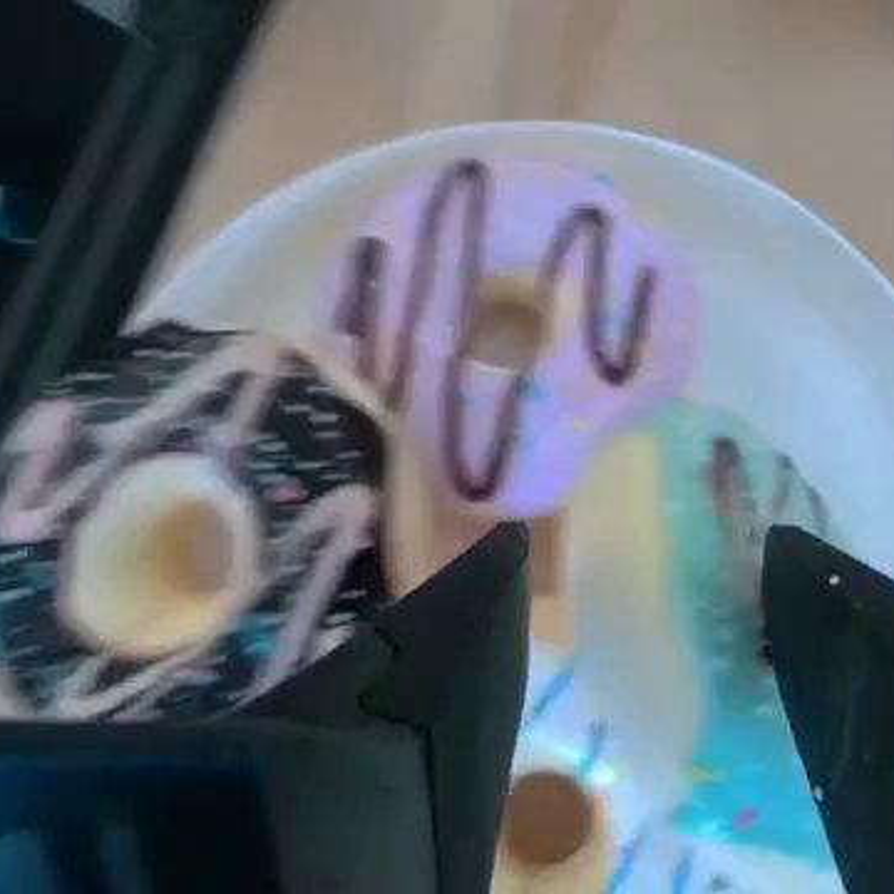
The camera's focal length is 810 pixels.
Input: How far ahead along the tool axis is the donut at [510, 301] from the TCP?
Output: Approx. 6.7 centimeters
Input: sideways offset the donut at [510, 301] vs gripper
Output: Left by 2.2 centimeters
